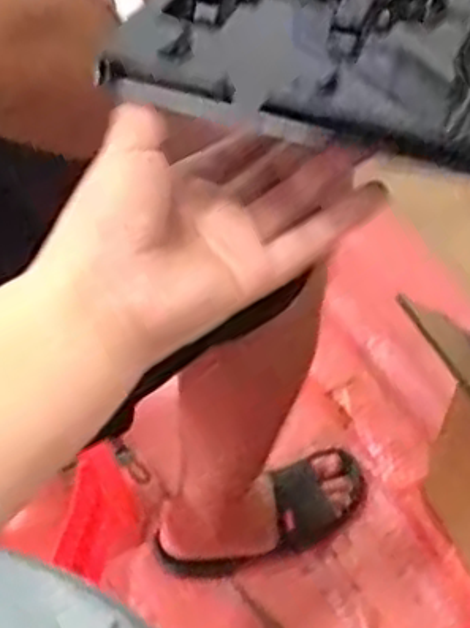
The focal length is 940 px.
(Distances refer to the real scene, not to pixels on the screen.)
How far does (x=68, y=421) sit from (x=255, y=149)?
157 millimetres

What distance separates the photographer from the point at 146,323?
339 mm

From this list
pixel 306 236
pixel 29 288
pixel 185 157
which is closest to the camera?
pixel 29 288

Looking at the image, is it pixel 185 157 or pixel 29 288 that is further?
pixel 185 157

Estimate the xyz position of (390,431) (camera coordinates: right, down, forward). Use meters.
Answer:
(0.189, 0.143, 1.142)

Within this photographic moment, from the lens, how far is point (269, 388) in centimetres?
89.0

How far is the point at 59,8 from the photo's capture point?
0.466 metres

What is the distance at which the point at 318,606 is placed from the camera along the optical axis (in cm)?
103.9

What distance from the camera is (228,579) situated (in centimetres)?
108.2

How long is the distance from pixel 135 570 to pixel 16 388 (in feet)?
2.688

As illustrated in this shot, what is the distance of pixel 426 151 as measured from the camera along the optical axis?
0.341m

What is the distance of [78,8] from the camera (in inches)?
18.66

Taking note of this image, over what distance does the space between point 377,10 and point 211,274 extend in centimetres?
13.8

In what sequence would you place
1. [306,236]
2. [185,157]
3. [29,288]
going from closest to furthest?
[29,288] → [306,236] → [185,157]

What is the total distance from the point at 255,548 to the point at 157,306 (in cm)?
78.2

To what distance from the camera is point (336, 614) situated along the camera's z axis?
1.031 metres

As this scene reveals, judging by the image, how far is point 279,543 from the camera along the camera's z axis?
1094mm

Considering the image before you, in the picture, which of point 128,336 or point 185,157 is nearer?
point 128,336

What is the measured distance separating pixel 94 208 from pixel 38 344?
2.17 inches

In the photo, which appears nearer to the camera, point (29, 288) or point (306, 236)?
point (29, 288)

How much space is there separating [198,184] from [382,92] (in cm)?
8.7

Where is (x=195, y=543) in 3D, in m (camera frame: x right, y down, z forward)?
(-0.044, 0.258, 1.056)

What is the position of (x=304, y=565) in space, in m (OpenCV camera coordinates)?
(0.081, 0.290, 1.083)
